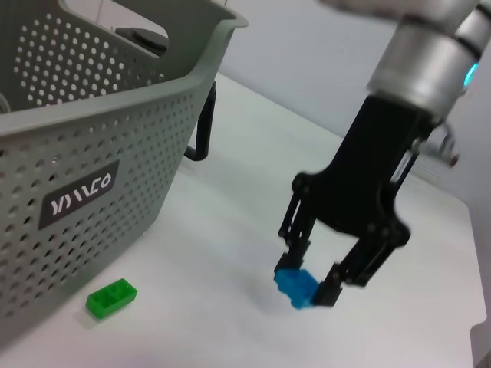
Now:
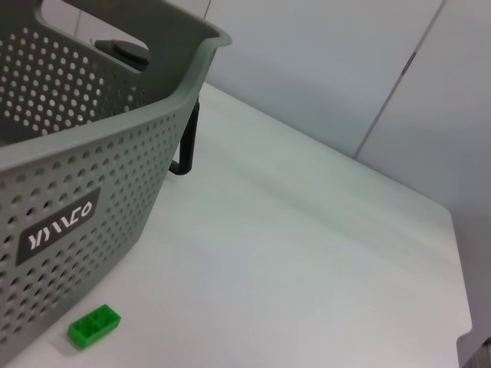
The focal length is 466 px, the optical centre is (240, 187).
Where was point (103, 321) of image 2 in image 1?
[121, 294]
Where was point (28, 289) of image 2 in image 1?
[49, 255]
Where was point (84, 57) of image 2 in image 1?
[105, 42]
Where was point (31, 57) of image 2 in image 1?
[53, 42]
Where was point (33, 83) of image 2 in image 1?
[55, 67]
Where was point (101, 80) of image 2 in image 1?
[121, 64]
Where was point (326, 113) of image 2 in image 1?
[343, 105]
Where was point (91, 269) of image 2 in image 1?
[109, 243]
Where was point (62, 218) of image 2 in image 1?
[83, 187]
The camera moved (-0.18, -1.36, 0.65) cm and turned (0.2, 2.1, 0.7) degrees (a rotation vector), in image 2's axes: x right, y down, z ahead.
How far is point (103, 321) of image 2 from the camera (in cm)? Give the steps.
In image 1: (121, 294)
Lens distortion: small
Without the rotation = (121, 294) rotated by (-0.2, -2.1, -0.7) degrees = (104, 298)
Parallax in y = 298 − 321 = -23 px
Pixels from centre = 298 − 187 = 111 px
Depth = (focal length × move down − pixels from centre × move ahead) / parallax = (466 × (-1.36) − 111 × 0.65) / (-23) = (-633.76 − 72.15) / (-23) = -705.91 / (-23) = 30.7 cm
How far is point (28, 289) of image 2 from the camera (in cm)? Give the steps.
In image 1: (49, 255)
Lens distortion: small
Without the rotation = (49, 255) rotated by (-0.2, -2.1, -0.7) degrees = (30, 260)
Parallax in y = 260 − 289 = -29 px
Pixels from centre = 260 − 187 = 73 px
Depth = (focal length × move down − pixels from centre × move ahead) / parallax = (466 × (-1.36) − 73 × 0.65) / (-29) = (-633.76 − 47.45) / (-29) = -681.21 / (-29) = 23.5 cm
